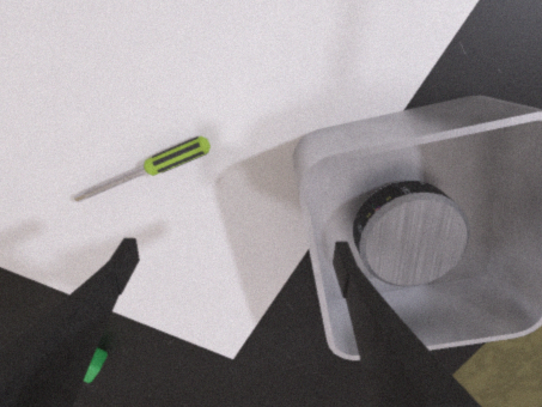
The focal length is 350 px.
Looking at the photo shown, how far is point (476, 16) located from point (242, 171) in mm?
199

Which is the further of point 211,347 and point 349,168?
point 211,347

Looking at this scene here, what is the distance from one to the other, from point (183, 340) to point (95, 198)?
17.4 cm

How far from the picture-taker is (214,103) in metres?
0.271

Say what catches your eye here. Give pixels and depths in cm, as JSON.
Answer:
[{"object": "screwdriver", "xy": [156, 164], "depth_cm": 27.5}, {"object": "bin", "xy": [481, 177], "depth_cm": 29.3}, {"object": "can", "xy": [410, 234], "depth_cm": 27.4}]

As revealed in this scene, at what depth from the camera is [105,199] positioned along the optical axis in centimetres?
30.3

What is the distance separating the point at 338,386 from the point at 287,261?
6.95 inches

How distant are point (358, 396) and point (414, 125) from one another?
32.1 centimetres

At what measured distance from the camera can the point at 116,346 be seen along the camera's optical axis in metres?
0.372

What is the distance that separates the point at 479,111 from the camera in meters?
0.228

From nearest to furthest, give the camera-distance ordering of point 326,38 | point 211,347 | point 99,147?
point 326,38 → point 99,147 → point 211,347

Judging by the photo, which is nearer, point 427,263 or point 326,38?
point 326,38

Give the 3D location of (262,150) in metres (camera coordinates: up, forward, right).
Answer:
(0.043, 0.286, -0.007)

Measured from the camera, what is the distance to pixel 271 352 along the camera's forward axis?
1.231 feet

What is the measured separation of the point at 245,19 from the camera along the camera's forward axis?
0.249 meters

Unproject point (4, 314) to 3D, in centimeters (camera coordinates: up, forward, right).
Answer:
(-11.4, 35.4, -27.4)

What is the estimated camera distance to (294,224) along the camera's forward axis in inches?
12.32

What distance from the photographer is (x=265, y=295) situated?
344 mm
